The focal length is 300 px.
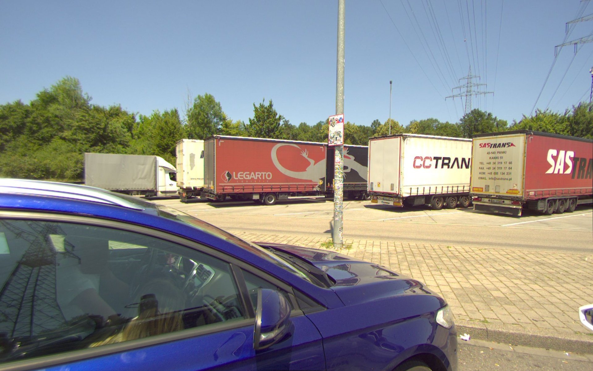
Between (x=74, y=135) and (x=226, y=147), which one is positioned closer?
(x=226, y=147)

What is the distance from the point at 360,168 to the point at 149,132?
101ft

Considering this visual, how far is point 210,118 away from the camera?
40.9m

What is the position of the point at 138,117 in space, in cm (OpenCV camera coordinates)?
(-2341, -992, 4434)

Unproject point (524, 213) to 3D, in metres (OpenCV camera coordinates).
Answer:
(11.34, 1.24, 15.25)

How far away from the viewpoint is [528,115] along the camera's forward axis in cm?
3951

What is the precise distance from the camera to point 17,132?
38.1m

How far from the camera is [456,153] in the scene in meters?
18.1

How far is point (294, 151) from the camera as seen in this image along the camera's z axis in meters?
19.9

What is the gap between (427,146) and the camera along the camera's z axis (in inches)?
665

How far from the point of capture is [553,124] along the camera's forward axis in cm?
3675

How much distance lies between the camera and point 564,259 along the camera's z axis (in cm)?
577

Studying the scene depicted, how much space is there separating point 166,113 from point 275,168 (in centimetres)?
3002

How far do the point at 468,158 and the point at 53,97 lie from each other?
53.2 metres

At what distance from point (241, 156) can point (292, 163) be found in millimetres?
3458

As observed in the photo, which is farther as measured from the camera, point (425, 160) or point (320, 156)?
point (320, 156)

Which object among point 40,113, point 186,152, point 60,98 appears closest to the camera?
point 186,152

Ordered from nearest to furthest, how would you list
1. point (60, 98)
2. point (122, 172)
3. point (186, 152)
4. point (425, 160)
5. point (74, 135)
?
point (425, 160) → point (186, 152) → point (122, 172) → point (74, 135) → point (60, 98)

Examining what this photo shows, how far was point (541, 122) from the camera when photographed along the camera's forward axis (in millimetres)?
36415

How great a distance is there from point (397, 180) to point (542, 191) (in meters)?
7.27

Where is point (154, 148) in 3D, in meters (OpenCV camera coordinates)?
(-17.61, -4.59, 37.09)

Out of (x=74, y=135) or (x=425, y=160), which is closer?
(x=425, y=160)

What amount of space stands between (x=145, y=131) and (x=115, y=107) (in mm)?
6697
